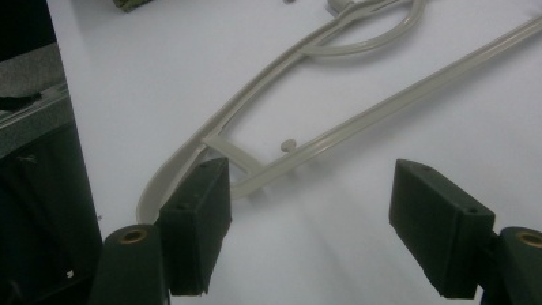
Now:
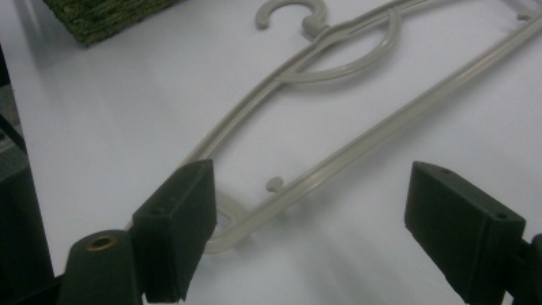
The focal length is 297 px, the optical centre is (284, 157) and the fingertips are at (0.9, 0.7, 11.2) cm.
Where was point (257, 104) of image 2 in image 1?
[279, 73]
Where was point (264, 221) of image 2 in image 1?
[275, 176]
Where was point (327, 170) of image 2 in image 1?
[335, 137]
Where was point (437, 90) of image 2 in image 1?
[451, 70]
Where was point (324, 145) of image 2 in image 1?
[337, 114]
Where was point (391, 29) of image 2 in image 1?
[414, 8]
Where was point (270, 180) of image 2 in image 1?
[285, 141]
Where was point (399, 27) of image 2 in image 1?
[423, 7]
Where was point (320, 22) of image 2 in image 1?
out of view
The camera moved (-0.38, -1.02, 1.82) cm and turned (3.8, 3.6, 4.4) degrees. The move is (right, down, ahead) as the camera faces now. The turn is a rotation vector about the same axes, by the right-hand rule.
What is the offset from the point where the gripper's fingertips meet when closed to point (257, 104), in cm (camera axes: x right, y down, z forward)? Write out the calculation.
Match in image 1: (279, 73)
Lens distortion: small
With the camera's turn undone = (279, 73) rotated by (-3.8, -3.6, -4.4) degrees = (255, 95)
Shift in y = 95 - 104 = -9 px, too small to triangulate
Estimated depth ≈ 21.3 cm
Right of the camera = (x - centre x) × depth / focal length = (257 - 284) × 21.3 / 297 = -1.9 cm
Down from the camera = (y - centre y) × depth / focal length = (104 - 157) × 21.3 / 297 = -3.8 cm
Offset = (right, down, depth) - fingertips = (-1.9, -3.8, 21.3) - (0.9, 0.7, 11.2) = (-2.8, -4.5, 10.1) cm
Between the fingers? no
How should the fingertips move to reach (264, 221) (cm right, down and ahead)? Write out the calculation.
Match in image 1: (275, 176)
Lens distortion: small
With the camera's turn undone = (275, 176) rotated by (-3.8, -3.6, -4.4) degrees = (258, 197)
Shift in y = 197 - 221 = -24 px
Pixels from centre = 197 - 157 = 40 px
Depth = (focal length × move down - pixels from centre × move ahead) / shift = (297 × (-1.02) - 40 × 1.82) / (-24) = (-302.94 - 72.8) / (-24) = -375.74 / (-24) = 15.7 cm
Right of the camera = (x - centre x) × depth / focal length = (264 - 284) × 15.7 / 297 = -1.1 cm
Down from the camera = (y - centre y) × depth / focal length = (221 - 157) × 15.7 / 297 = 3.4 cm
Offset = (right, down, depth) - fingertips = (-1.1, 3.4, 15.7) - (0.9, 0.7, 11.2) = (-2.0, 2.7, 4.5) cm
Between the fingers? no
